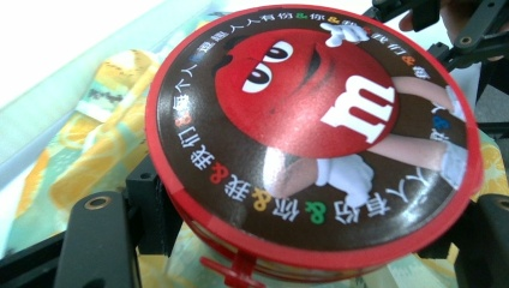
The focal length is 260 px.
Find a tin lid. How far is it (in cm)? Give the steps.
Location: (313, 138)
Edges: (148, 137), (477, 137)
Span in pixels = 477 - 148 = 329 px
Actual span ≈ 9.0 cm
Distance from the camera = focal length · actual span / span in pixels = 260 · 9.0 / 329 = 7.1 cm
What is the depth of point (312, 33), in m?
0.091
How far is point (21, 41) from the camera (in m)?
0.208
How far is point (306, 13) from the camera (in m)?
0.097
